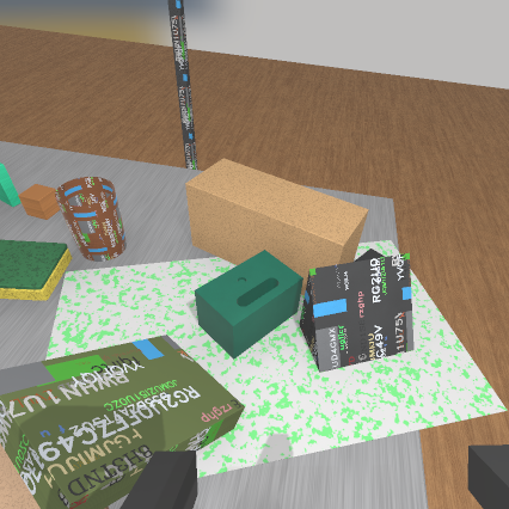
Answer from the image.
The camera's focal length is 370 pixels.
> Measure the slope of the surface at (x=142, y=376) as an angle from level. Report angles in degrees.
33 deg.
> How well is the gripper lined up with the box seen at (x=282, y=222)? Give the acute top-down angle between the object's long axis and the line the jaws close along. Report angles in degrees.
30 deg.
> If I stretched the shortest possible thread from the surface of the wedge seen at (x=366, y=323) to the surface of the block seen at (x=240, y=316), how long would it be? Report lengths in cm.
1.4 centimetres.
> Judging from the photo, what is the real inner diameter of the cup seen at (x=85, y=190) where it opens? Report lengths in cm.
6.0 centimetres.
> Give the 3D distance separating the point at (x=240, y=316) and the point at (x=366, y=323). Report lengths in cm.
12.9 centimetres.
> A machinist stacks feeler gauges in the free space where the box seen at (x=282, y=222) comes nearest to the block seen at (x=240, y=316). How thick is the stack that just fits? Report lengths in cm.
0.9 centimetres.
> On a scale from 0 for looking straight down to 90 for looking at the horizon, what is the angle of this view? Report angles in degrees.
49 deg.
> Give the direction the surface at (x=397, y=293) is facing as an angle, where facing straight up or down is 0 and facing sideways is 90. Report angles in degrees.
54 deg.
